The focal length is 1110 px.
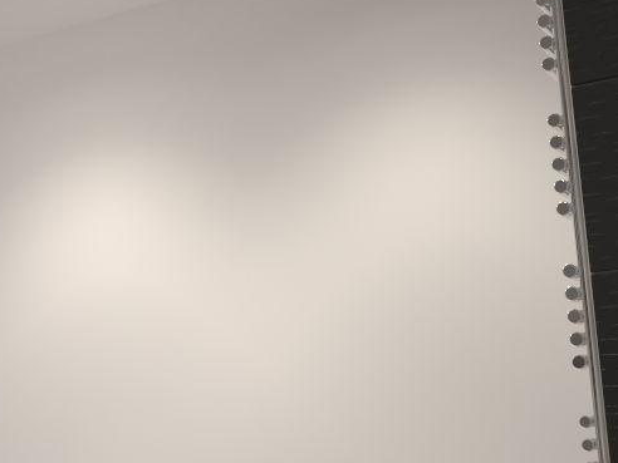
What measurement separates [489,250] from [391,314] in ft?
1.06

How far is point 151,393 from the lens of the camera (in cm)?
338

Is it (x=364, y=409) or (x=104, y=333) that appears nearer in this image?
(x=364, y=409)

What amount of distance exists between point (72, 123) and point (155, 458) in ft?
3.67

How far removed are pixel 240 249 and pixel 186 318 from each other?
276 millimetres

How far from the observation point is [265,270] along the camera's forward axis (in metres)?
3.24

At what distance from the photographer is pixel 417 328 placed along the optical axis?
9.88 ft

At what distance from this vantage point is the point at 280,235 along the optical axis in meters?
3.23

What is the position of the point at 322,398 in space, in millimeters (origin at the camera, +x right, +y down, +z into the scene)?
(37, 471, 3118)

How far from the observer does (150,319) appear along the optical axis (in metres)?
3.41

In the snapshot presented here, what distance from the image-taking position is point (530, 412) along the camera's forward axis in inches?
112

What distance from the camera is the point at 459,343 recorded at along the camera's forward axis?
9.69ft

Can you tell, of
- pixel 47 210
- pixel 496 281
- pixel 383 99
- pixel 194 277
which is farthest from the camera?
pixel 47 210

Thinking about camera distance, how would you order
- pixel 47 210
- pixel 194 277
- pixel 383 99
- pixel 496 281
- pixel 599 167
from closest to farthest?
pixel 599 167 < pixel 496 281 < pixel 383 99 < pixel 194 277 < pixel 47 210

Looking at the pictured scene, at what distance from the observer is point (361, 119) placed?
3.15 meters

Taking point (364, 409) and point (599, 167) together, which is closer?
point (599, 167)

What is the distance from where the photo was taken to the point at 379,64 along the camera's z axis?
3.14 m

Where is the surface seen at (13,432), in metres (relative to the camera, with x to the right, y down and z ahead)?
(-0.97, 0.66, 3.61)

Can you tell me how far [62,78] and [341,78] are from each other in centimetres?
102

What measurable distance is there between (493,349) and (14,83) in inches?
74.1

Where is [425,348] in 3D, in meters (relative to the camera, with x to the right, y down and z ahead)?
(0.31, 0.32, 2.99)

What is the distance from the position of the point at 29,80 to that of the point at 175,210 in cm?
75

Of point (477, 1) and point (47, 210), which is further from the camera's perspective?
point (47, 210)
